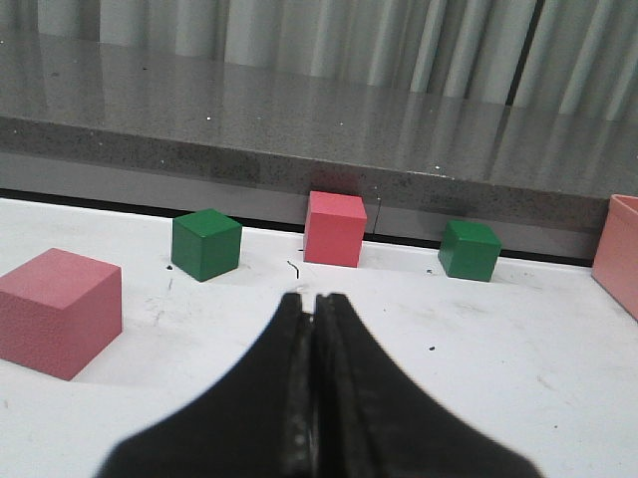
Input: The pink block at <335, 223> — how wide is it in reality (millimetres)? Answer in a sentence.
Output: The pink block at <335, 223> has a width of 60mm.
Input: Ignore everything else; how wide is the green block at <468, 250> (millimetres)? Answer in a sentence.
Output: The green block at <468, 250> is roughly 62mm across.
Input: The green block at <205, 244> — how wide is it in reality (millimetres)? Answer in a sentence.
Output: The real width of the green block at <205, 244> is roughly 64mm.
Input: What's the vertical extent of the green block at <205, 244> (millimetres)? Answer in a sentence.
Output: The green block at <205, 244> rises 49mm from the work surface.
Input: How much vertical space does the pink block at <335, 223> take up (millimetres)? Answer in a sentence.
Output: The pink block at <335, 223> rises 60mm from the work surface.
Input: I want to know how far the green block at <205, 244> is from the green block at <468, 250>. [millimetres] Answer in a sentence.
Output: Taking depth into account, the green block at <205, 244> and the green block at <468, 250> are 276mm apart.
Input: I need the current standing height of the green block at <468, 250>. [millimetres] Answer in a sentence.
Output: As it sits, the green block at <468, 250> is 49mm tall.
